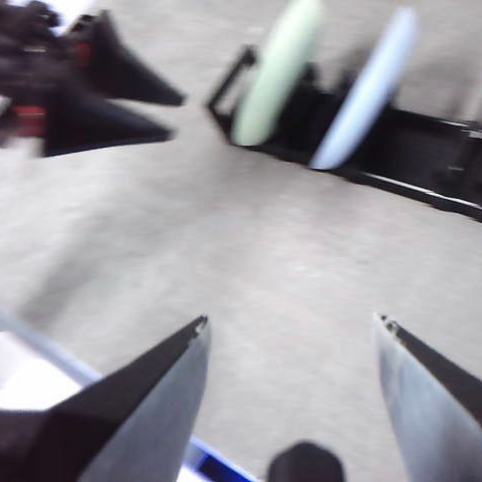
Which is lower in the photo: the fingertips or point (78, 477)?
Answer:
point (78, 477)
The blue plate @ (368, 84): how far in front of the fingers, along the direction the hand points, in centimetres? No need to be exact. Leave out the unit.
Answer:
33
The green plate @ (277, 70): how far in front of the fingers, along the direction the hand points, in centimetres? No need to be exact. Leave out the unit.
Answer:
39
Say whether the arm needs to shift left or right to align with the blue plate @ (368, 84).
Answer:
right
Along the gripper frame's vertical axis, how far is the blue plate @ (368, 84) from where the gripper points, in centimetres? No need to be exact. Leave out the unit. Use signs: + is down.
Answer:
-5
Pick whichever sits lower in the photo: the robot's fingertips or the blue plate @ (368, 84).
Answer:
the robot's fingertips
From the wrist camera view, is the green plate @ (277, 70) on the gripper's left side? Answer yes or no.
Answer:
yes
